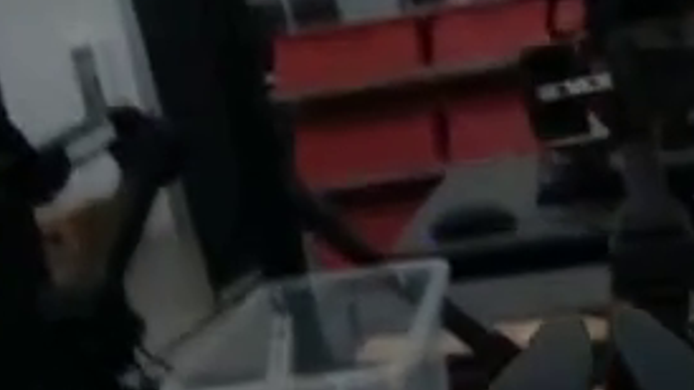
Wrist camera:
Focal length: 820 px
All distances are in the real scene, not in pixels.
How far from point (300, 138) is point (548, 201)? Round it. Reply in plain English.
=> Measured in 3D, the distance from point (548, 201) to point (300, 138) is 1.8 metres.
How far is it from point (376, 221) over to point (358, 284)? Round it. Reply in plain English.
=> Point (376, 221) and point (358, 284) are 2.1 metres apart.
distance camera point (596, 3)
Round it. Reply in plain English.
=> Relative to the camera, point (596, 3) sits at a depth of 0.6 metres.
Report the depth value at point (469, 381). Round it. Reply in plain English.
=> The distance between the lens and point (469, 381) is 0.8 metres.
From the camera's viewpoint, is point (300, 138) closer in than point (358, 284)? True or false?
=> False
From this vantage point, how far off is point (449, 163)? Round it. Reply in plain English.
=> Point (449, 163) has a depth from the camera of 2.8 metres.
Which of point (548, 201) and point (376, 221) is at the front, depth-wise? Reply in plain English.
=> In this photo, of point (548, 201) and point (376, 221), the one closer to the camera is point (548, 201).
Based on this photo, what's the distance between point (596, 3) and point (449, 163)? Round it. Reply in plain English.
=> The straight-line distance between point (596, 3) and point (449, 163) is 2.3 metres.
